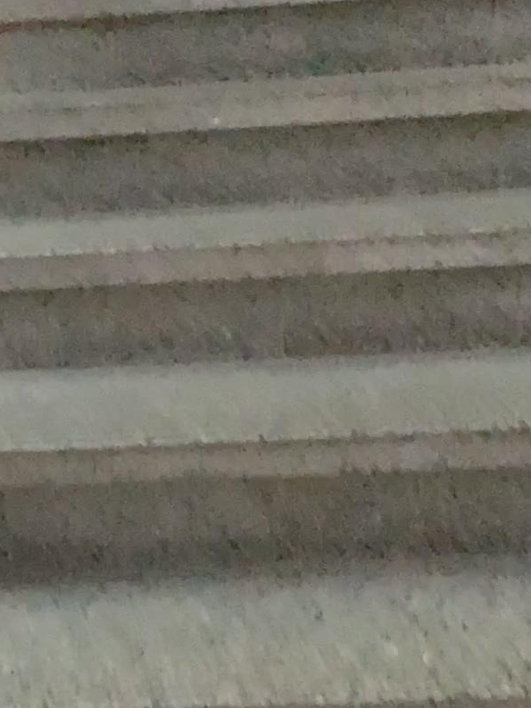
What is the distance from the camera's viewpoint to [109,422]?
164 cm

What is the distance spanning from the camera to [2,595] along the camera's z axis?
158 cm

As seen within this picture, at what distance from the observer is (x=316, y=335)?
6.04 ft

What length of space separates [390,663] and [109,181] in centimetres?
102

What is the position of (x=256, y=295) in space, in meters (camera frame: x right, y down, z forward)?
(-0.01, -0.08, 1.85)

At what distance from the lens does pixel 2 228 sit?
1.95 meters

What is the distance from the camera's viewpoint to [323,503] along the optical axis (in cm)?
157

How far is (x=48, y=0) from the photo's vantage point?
242cm

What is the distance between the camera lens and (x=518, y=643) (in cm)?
139

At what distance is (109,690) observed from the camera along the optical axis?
53.5 inches

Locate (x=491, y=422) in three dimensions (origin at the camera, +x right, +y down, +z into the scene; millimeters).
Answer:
(250, 76, 1585)

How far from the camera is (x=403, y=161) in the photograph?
2.15 m

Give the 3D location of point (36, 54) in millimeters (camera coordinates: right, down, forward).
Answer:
(-381, -495, 2410)
